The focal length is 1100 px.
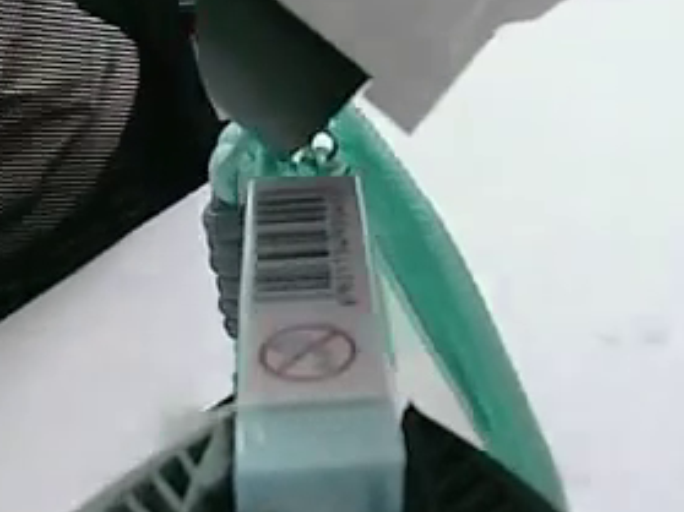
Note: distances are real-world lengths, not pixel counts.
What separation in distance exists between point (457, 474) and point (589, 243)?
0.988ft

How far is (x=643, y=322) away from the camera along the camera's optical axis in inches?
14.79

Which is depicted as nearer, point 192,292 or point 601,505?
point 601,505

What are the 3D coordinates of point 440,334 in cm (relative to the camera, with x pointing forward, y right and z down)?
(18.5, 1.6, 1.3)

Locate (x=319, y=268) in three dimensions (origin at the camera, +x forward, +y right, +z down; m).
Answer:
(0.152, -0.003, 0.002)

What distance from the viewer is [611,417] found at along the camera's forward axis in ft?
1.166

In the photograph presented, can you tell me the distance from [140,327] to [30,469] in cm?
7.3

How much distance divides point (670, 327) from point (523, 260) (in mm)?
63

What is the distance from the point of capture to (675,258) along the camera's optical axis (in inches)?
15.29

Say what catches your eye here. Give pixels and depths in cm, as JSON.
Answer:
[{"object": "barcode sticker", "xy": [312, 358], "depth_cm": 13.3}]

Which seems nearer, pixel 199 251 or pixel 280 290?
pixel 280 290

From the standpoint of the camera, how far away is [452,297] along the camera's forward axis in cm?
18.4

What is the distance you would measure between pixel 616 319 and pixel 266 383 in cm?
27.2

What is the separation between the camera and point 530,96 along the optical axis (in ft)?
1.553

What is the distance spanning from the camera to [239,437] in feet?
0.400

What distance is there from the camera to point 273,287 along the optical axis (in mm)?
147

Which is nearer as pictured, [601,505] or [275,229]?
[275,229]

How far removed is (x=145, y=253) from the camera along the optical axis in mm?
497
